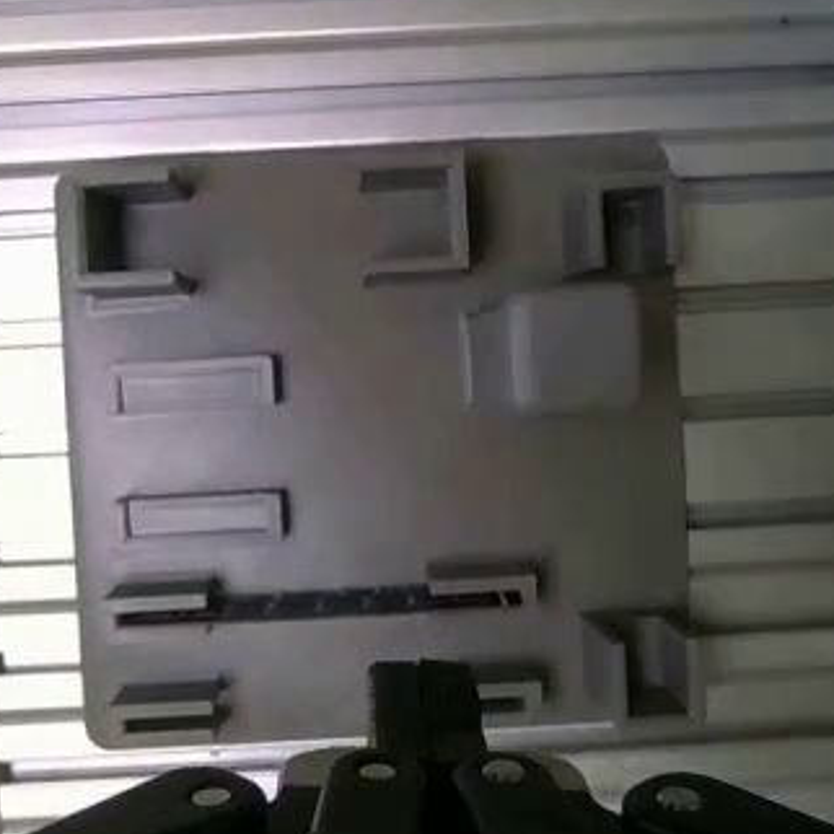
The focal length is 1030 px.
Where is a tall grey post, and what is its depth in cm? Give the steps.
Pixel: (555, 350)
Edge pixels: (547, 290), (558, 414)
Size in the image = sqrt((558 - 547)^2 + (414 - 290)^2) = 124 px
True size ≈ 2.7 cm
Distance = focal length * true size / size in the image = 1030 * 2.7 / 124 = 22.4 cm
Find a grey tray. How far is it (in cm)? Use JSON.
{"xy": [335, 405], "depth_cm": 35.9}
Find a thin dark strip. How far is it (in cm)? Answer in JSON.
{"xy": [322, 602], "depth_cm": 35.7}
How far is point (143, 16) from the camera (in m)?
0.37
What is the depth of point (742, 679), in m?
0.37
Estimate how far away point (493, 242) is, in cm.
36.1
